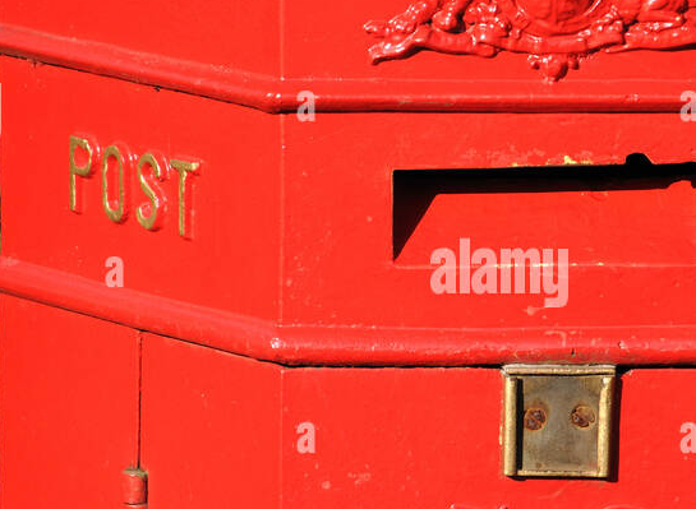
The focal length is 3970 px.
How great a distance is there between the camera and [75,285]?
412 cm

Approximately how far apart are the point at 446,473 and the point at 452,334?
0.16 metres

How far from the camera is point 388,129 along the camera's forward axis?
3670 millimetres

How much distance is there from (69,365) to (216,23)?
574 millimetres

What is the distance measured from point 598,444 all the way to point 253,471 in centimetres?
34

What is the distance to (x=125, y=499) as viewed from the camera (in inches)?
162

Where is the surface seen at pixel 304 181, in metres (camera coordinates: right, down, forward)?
(-0.04, -0.07, 3.68)

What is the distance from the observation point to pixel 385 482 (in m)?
3.81

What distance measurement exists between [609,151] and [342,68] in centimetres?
26

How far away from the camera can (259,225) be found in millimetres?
3740

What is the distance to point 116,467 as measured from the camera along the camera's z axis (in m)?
4.13

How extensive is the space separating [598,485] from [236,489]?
1.18 ft

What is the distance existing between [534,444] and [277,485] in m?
0.25

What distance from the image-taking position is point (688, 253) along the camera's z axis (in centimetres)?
379

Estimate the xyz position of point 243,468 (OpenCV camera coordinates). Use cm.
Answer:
(-10, 21, 387)

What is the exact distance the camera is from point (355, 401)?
3768 mm

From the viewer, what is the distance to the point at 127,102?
395 cm

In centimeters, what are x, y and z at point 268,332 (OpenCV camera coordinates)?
(-7, 7, 374)
